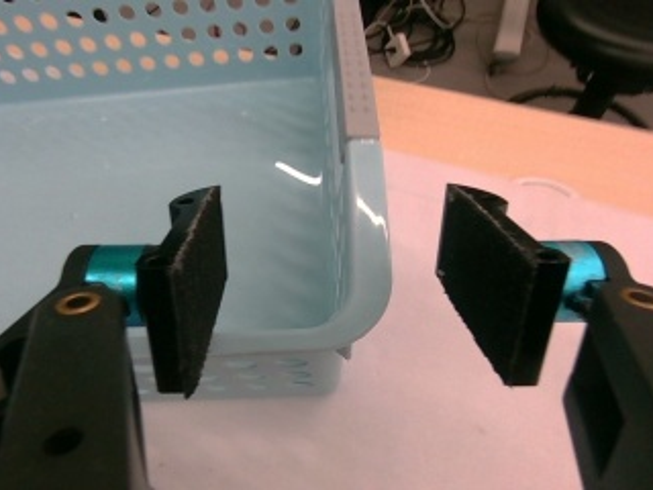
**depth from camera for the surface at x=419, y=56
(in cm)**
Approximately 131.5 cm

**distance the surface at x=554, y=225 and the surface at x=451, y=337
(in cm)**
Approximately 7.7 cm

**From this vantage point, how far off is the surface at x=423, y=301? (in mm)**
Approximately 196 mm

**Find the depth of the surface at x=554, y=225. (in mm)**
Approximately 214 mm

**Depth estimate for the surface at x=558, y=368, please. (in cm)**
Approximately 17.9 cm

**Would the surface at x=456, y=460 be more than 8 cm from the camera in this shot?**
Yes

